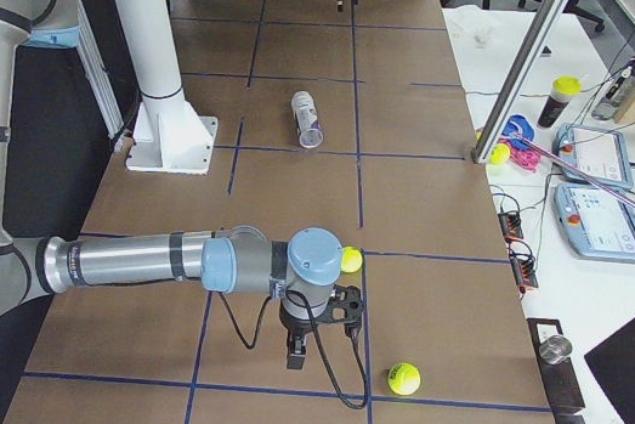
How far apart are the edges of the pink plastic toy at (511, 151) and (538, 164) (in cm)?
10.3
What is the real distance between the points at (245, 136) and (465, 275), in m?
0.824
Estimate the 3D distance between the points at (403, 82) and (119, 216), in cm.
115.2
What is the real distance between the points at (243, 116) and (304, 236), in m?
1.086
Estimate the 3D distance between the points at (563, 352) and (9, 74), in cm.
124.5
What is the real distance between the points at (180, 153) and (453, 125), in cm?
93.5
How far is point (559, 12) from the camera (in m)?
1.042
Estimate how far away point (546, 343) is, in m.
1.088
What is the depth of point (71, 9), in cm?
66.4
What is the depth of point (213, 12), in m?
1.975
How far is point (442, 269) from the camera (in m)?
1.207
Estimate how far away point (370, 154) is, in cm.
146.0
